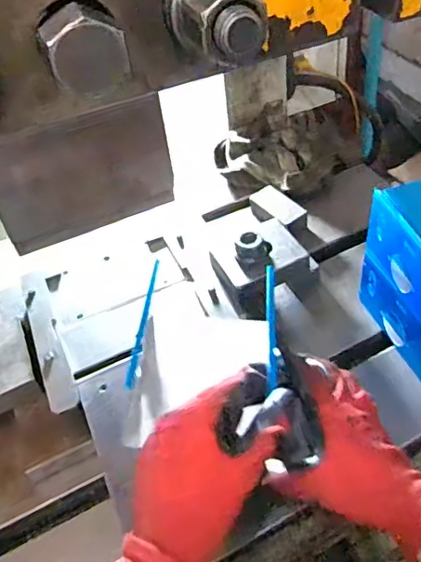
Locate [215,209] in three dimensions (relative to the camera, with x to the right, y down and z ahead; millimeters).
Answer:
(7, -102, 757)

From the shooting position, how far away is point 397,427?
1.833ft

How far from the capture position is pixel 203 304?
1.964 feet

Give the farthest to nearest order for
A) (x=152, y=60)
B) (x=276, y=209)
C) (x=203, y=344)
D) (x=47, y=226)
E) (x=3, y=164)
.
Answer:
(x=276, y=209)
(x=203, y=344)
(x=47, y=226)
(x=3, y=164)
(x=152, y=60)

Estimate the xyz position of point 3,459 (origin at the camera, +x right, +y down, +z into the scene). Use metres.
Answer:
(-0.196, 0.167, 0.562)

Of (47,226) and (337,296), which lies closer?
(47,226)

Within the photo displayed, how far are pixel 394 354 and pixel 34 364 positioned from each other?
37.9 centimetres

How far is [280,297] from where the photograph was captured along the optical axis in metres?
0.657

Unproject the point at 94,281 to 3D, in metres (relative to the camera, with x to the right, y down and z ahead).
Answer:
(-0.135, -0.002, 0.650)

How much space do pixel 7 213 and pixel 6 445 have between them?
0.237 metres

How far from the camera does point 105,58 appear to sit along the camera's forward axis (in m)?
0.199

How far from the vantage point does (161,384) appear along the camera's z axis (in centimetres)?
52.0

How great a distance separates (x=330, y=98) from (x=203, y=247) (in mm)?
590

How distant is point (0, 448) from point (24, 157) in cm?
29.2

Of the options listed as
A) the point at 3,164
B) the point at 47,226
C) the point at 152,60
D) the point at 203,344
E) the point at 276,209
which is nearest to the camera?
the point at 152,60

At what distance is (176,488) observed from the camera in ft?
1.182

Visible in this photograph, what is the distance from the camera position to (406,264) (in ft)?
1.718

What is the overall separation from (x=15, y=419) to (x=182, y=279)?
217 mm

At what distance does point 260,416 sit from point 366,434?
0.340 ft

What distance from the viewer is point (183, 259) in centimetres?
64.7

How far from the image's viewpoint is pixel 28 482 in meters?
0.558

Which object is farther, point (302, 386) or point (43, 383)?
point (43, 383)

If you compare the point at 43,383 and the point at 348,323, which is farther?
the point at 348,323
